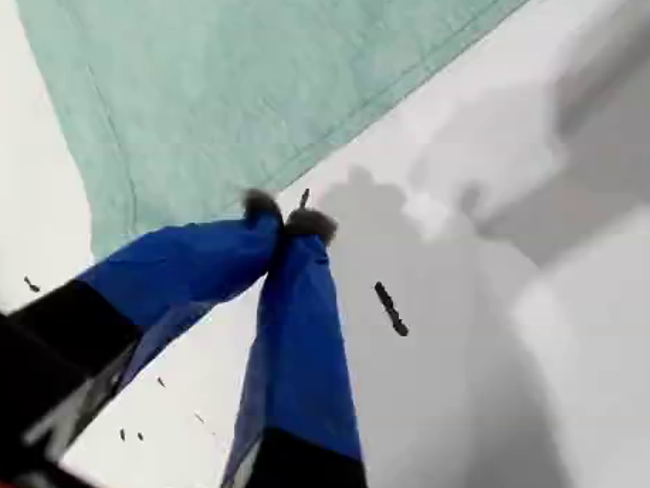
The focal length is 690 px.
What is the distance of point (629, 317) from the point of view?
0.15 metres

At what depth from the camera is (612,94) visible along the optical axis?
148 mm

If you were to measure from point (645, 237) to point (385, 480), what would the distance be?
3.53 inches

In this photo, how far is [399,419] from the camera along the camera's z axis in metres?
0.18

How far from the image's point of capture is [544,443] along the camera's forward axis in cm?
16.3

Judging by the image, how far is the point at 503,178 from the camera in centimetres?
16.2

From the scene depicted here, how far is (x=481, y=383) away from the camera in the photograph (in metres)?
0.17

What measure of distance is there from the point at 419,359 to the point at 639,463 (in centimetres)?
5.3

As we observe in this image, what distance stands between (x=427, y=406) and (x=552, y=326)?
3.8 centimetres

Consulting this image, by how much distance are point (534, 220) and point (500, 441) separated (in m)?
0.05

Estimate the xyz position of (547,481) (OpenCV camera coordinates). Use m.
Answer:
(0.051, 0.055, 0.163)

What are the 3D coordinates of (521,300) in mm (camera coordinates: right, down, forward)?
(45, 13, 163)

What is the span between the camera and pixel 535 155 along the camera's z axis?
158 mm

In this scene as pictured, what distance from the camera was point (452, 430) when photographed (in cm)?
17.5

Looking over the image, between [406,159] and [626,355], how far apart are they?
66 mm

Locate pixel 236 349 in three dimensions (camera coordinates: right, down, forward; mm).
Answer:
(-27, 32, 209)

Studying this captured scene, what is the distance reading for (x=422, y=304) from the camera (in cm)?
17.6
